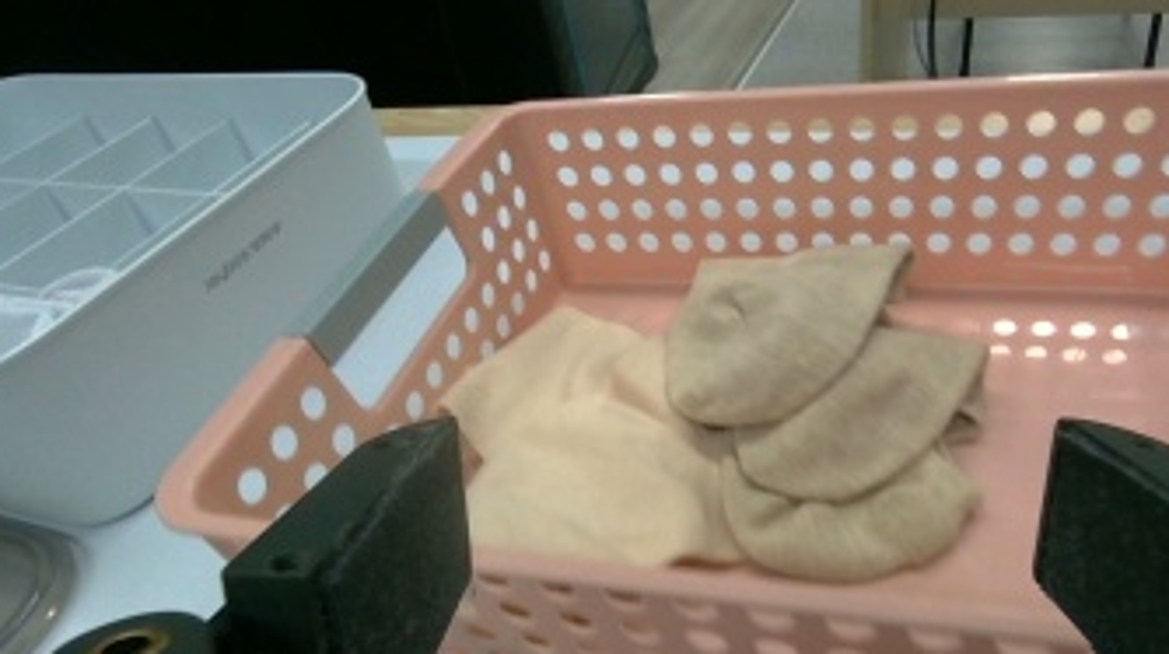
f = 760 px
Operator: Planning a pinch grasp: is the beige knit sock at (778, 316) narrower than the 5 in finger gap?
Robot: yes
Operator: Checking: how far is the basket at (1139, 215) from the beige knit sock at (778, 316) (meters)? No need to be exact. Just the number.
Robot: 0.14
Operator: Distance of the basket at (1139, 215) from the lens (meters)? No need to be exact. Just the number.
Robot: 0.27
